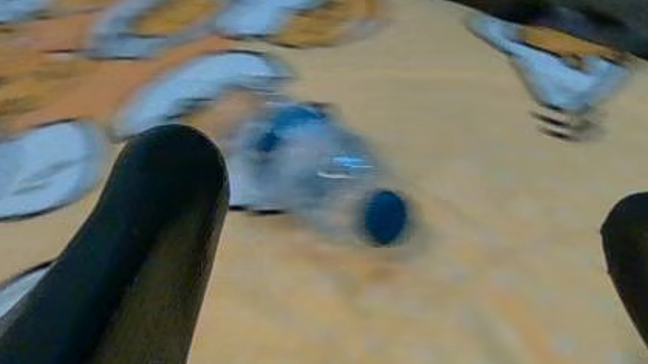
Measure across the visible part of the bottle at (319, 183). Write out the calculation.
Actual span ≈ 6.1 cm
Edges: (308, 221), (339, 124)
Span in the image = √((339 − 308)² + (221 − 124)²) = 102 px
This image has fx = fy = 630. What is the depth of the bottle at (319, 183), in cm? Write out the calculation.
Depth = focal length × actual span ÷ span in the image = 630 × 6.1 ÷ 102 = 37.7 cm
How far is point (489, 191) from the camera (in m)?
0.387
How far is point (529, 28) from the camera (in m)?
0.563
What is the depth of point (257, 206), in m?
0.402
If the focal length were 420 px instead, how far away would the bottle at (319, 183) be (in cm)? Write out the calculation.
Depth = focal length × actual span ÷ span in the image = 420 × 6.1 ÷ 102 = 25.1 cm
